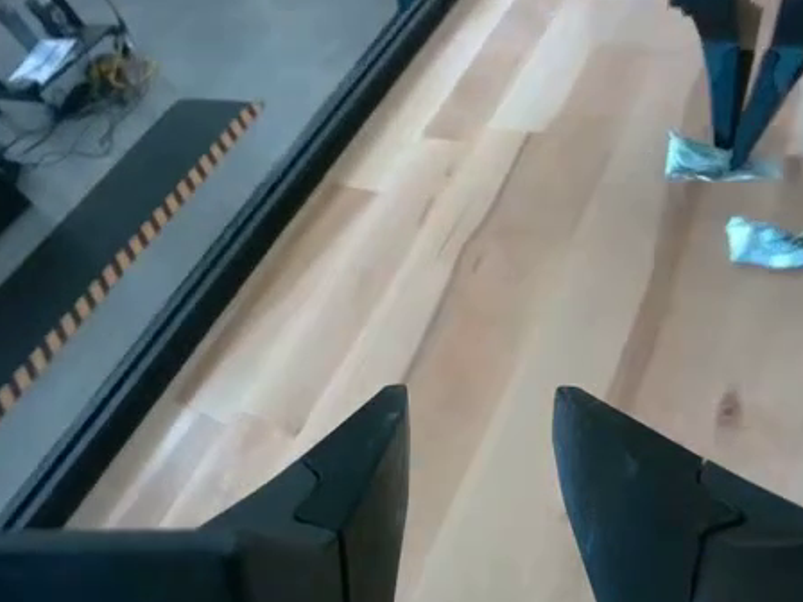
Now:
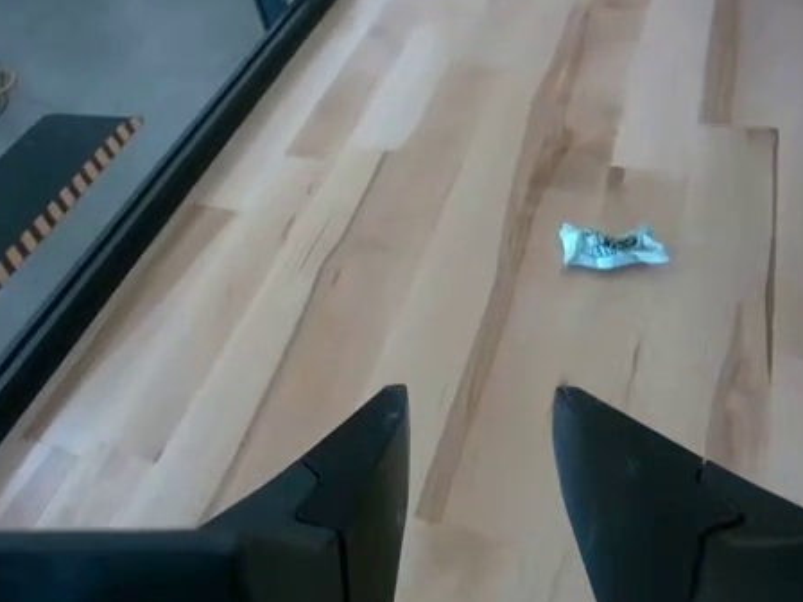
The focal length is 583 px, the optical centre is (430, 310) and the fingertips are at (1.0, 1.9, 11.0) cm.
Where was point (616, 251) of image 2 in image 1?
[797, 249]
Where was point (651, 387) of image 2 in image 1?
out of view
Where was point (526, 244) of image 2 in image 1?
[686, 238]
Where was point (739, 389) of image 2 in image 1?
out of view
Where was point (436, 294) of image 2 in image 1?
[584, 286]
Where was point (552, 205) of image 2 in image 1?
[719, 196]
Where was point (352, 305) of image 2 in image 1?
[494, 292]
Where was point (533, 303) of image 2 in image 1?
[695, 302]
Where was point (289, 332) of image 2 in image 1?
[429, 315]
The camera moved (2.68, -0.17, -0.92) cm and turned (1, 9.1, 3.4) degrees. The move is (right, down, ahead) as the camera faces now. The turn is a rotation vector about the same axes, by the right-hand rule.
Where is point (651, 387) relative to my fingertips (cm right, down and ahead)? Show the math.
Same point in image 1: out of view, so can't triangulate
Depth ≈ 25.6 cm
Right of the camera = (x - centre x) · depth / focal length = (651 - 430) · 25.6 / 583 = 9.7 cm
Down from the camera = (y - centre y) · depth / focal length = (387 - 310) · 25.6 / 583 = 3.4 cm
From the fingertips = (right, down, depth) - fingertips = (9.7, 3.4, 25.6) - (1.0, 1.9, 11.0) = (8.7, 1.5, 14.6) cm
Between the fingers? no
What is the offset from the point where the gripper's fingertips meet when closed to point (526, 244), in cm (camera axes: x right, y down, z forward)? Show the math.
Same point in image 1: (686, 238)
Lens distortion: small
With the camera's turn undone = (686, 238) rotated by (-1, -9.1, -3.4) degrees = (578, 240)
Disparity in x = 578 - 526 = 52 px
Pixels from centre = 578 - 430 = 148 px
Depth = (focal length · move right - pixels from centre · move ahead) / disparity = (583 · 2.68 - 148 · (-0.92)) / 52 = (1562.44 - (-136.16)) / 52 = 1698.6 / 52 = 32.7 cm
Right of the camera = (x - centre x) · depth / focal length = (526 - 430) · 32.7 / 583 = 5.4 cm
Down from the camera = (y - centre y) · depth / focal length = (244 - 310) · 32.7 / 583 = -3.7 cm
From the fingertips = (right, down, depth) - fingertips = (5.4, -3.7, 32.7) - (1.0, 1.9, 11.0) = (4.4, -5.6, 21.7) cm
Between the fingers? no
